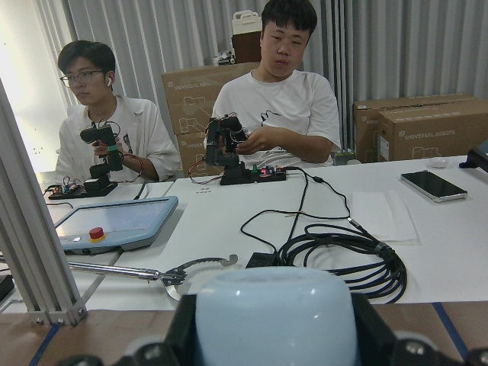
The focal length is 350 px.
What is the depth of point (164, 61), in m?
3.131
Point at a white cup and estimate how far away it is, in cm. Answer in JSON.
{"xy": [264, 316], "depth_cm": 10.6}
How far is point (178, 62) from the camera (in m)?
3.121
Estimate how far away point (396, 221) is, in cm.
74.4
